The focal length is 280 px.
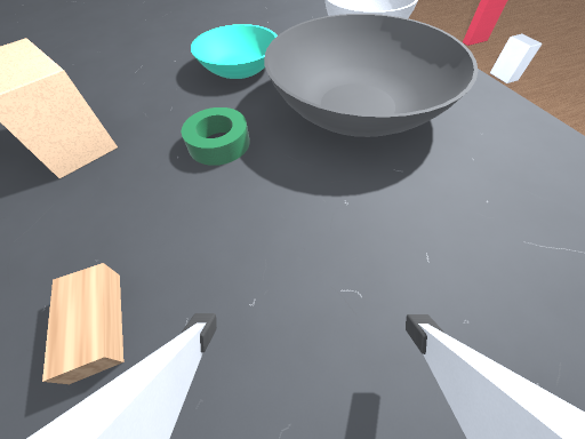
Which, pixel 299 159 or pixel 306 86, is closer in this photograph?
pixel 299 159

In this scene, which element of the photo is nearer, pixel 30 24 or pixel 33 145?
pixel 33 145

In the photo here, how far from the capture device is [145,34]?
1.284 ft

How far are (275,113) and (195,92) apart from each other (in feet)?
0.328

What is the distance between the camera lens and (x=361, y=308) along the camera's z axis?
0.165 meters

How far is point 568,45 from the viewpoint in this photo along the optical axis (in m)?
1.848

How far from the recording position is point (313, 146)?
0.813 feet

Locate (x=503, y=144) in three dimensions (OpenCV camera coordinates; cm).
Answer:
(18.6, -6.6, 24.3)

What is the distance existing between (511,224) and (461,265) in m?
0.056

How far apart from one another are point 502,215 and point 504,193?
0.075 feet

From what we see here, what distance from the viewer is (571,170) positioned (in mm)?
223

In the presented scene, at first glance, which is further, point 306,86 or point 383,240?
point 306,86

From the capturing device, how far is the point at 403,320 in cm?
16.0

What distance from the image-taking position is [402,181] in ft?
0.727

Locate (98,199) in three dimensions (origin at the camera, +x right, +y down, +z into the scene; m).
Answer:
(-0.154, -0.016, 0.219)

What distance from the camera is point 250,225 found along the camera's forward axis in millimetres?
201

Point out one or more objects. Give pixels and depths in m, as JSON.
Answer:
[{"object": "box", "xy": [48, 110], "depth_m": 0.202}, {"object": "bowl", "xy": [369, 72], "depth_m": 0.300}, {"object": "block", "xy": [83, 325], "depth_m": 0.146}]

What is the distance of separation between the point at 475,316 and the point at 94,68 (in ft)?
1.526
